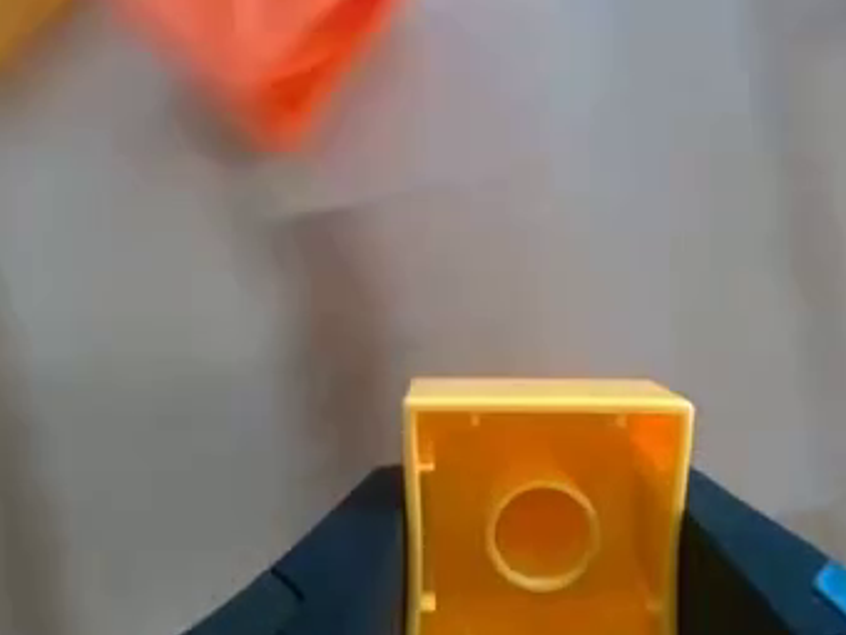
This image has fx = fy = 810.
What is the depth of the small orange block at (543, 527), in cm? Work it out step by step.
Physical span: about 2.9 cm
Edge pixels: (410, 525), (679, 530)
Apparent span = sqrt((679 - 410)^2 + (530 - 525)^2) = 269 px
Depth = focal length * physical span / apparent span = 810 * 2.9 / 269 = 8.7 cm
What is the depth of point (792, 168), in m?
0.132
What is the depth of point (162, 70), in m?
0.124
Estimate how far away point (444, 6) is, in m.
0.126
